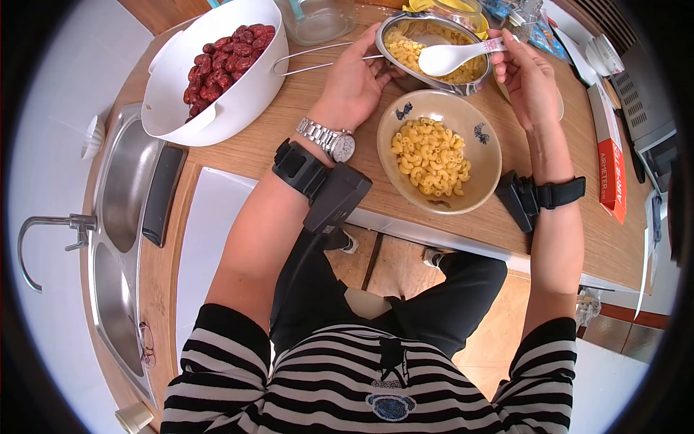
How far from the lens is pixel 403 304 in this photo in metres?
0.481

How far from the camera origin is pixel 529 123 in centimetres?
15.9

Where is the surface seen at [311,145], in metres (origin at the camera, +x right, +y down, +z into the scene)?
(-0.032, -0.060, 0.200)

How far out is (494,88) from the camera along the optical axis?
23.6cm

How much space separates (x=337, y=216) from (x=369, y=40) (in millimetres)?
184

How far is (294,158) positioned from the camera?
0.646 feet

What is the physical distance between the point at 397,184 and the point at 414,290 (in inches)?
34.36

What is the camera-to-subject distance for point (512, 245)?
21.8 centimetres

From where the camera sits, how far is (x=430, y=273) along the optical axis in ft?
3.058

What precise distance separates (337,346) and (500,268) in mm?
476

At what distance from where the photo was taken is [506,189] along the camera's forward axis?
0.635ft

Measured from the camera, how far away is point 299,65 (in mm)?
275

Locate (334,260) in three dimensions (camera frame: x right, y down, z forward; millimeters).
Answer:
(-52, 223, 986)

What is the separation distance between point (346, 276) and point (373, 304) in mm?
446

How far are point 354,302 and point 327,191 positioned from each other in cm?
41.2

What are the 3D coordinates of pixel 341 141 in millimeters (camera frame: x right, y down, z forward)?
(-4, -66, 206)

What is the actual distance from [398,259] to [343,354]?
30.91 inches

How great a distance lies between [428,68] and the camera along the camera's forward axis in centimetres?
22.9
